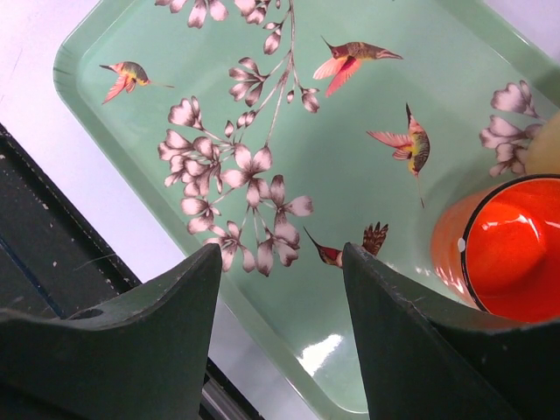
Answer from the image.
Estimate how far from the lens point column 470, row 145 is. (in cm) Just the number.
26.5

Estimate how far from the lens point column 153, row 346 is. (in cm) Just the number.
7.3

Estimate how far from the lens point column 267, row 85 is. (in cm) Just the number.
29.8

Estimate how far from the lens point column 234, row 239 is. (in cm) Just the number.
29.7

Estimate how far from the lens point column 491, row 168 is. (in cm) Just the number.
26.1

Estimate how far from the lens point column 186, row 185 is. (in cm) Just the number.
30.7

Range to point column 464, row 219? (in cm) Just the number.
19.2

